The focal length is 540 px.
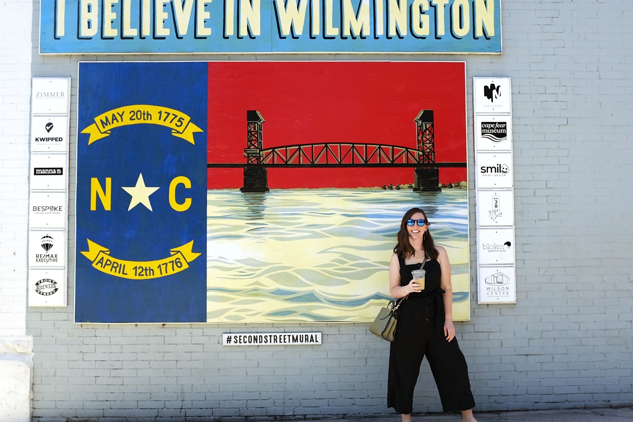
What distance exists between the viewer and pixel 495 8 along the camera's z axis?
5.94 meters

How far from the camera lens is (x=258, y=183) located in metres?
5.87

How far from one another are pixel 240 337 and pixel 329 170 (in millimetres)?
2021

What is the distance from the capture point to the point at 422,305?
4.99 m

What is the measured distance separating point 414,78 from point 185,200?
2.84 meters

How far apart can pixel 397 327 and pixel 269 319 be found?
1.43 m

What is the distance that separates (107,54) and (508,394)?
224 inches

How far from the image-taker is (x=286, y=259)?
19.0 feet

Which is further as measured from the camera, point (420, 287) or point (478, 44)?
point (478, 44)

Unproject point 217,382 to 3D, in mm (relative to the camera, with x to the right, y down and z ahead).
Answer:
(-1044, 1816, 5734)

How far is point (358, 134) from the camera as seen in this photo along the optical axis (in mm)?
5892

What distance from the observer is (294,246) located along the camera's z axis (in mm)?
5793

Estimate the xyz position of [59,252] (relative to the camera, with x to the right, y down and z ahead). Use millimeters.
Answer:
(-2738, 447, 5781)

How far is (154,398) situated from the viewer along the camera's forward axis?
5715 millimetres

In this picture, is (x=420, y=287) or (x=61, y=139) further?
(x=61, y=139)

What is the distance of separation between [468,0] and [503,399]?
14.3ft

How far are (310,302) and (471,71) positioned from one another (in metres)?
3.10

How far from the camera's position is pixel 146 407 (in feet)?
18.8

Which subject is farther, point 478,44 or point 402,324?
point 478,44

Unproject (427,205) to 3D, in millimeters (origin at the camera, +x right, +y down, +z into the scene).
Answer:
(1207, -61, 5853)

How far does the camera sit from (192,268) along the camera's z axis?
5763 mm
